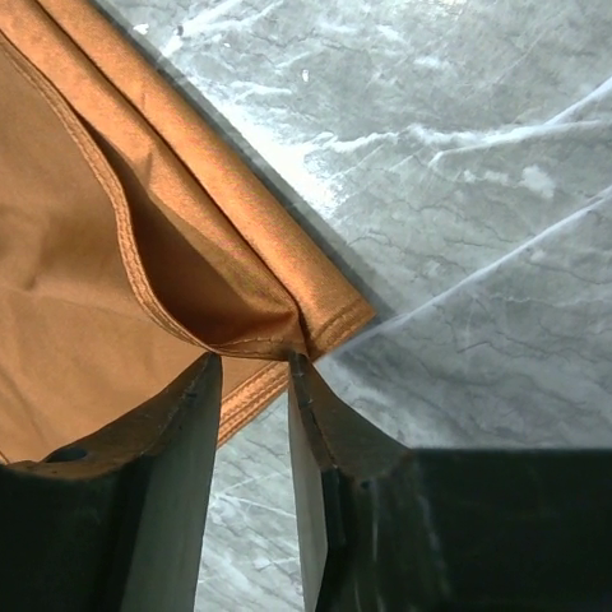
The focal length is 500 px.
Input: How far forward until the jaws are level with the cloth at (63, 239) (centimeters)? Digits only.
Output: 6.5
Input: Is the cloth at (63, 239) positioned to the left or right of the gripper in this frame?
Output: left
